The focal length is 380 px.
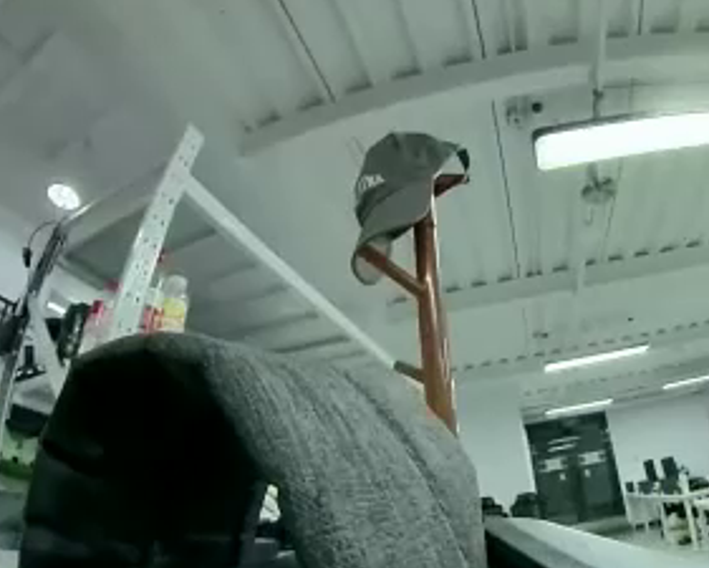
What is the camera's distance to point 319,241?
2707mm

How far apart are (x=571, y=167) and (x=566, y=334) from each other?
94.73 inches

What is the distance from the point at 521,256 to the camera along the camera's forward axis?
276.1 cm

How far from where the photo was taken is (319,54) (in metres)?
1.62

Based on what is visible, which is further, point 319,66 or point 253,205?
point 253,205

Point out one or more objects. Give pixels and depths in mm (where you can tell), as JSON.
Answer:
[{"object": "grey cap", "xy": [410, 175], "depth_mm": 480}, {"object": "grey woven fabric strap", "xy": [369, 503]}]

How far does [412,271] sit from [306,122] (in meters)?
1.52

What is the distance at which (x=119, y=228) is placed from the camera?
1009 millimetres

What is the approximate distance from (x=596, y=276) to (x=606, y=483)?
307.7 cm

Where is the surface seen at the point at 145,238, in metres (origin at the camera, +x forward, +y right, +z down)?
(0.740, -0.405, -0.092)

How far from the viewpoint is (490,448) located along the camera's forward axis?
4.33 metres

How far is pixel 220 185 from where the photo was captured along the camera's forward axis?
2277 millimetres

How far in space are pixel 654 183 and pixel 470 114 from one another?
1361mm

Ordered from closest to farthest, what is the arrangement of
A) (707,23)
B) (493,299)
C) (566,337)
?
(707,23) < (493,299) < (566,337)

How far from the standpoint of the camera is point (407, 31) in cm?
149.4

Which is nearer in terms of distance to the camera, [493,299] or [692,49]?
[692,49]

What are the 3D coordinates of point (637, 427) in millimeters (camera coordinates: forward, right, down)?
(3826, 3628, 1867)

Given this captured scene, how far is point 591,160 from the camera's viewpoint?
147.7 cm
